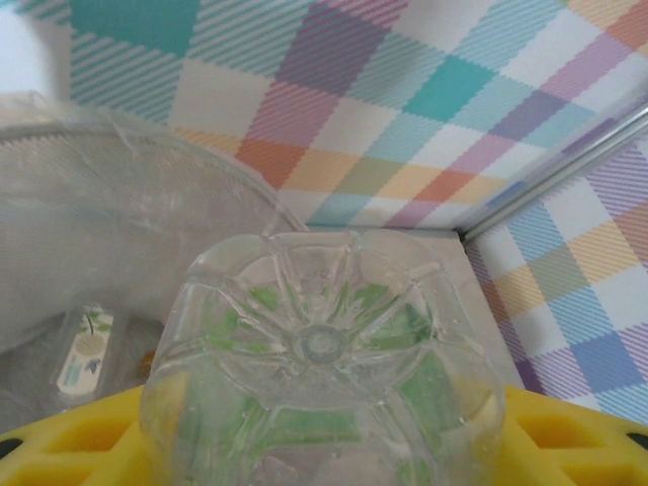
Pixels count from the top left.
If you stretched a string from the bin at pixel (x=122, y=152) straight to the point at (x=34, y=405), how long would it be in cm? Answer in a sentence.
That's roughly 27cm.

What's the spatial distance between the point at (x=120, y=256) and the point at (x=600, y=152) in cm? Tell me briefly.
Somewhere around 76cm.

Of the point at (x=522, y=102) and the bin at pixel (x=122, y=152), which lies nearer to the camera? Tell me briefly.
The bin at pixel (x=122, y=152), by the look of it.

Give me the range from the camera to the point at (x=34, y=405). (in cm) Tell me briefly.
Approximately 36cm.

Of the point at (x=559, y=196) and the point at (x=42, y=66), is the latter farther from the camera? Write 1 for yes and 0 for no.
0

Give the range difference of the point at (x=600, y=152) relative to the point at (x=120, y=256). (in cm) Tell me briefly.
Around 33cm, I think.

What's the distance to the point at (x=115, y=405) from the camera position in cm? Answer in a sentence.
I'd say 7cm.

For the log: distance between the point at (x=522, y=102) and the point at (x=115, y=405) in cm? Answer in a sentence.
I get 61cm.

